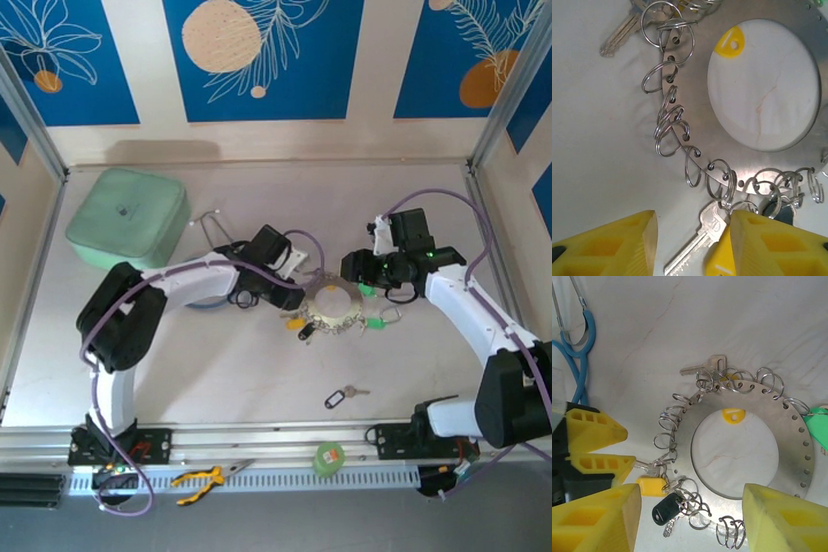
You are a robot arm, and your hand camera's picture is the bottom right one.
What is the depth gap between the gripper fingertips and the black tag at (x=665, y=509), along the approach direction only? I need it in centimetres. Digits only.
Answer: 9.9
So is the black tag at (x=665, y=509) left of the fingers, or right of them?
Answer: left
